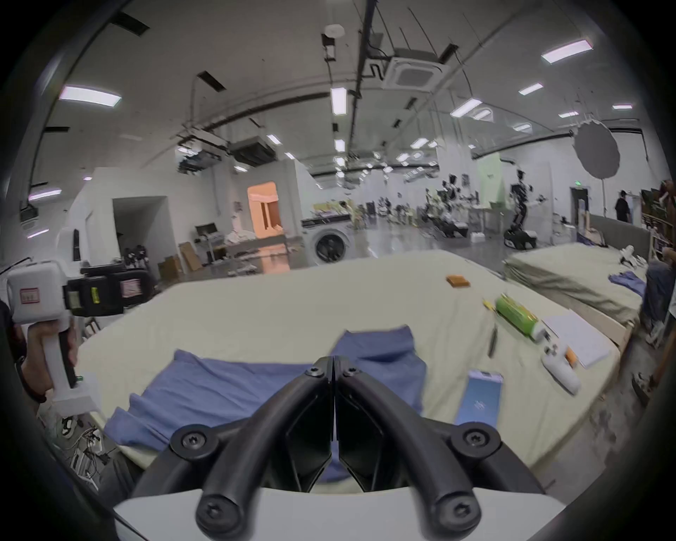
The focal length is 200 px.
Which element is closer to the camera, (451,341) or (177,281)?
(451,341)

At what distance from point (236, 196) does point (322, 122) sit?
4790mm

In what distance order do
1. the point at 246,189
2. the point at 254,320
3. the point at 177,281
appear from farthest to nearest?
the point at 246,189, the point at 177,281, the point at 254,320

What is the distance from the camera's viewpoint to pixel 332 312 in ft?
2.064

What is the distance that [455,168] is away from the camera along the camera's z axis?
5667mm

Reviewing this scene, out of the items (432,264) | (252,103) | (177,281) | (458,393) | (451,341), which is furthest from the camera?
(252,103)

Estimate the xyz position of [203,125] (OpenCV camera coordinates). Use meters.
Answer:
(-4.772, -5.169, 4.774)

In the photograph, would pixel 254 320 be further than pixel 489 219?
No

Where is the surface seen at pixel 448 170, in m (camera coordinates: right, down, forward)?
(3.850, -3.522, 5.791)

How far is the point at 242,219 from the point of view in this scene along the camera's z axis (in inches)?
270.37

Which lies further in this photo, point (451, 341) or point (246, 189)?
point (246, 189)

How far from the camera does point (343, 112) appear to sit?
400.9cm

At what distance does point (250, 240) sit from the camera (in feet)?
7.239

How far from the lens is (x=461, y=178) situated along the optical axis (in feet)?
18.744

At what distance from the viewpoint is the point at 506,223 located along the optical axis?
375.7 cm

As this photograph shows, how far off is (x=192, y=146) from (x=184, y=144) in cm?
33.3

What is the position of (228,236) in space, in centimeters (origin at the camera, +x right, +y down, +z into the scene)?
(-138.4, -43.2, 227.0)

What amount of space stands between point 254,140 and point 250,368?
648.1 centimetres

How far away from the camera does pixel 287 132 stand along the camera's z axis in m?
7.255

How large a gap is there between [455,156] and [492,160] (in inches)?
90.50

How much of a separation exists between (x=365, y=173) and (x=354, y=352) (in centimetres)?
878.6

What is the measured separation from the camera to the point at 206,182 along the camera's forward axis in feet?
18.815

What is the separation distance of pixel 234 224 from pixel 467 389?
294.44 inches
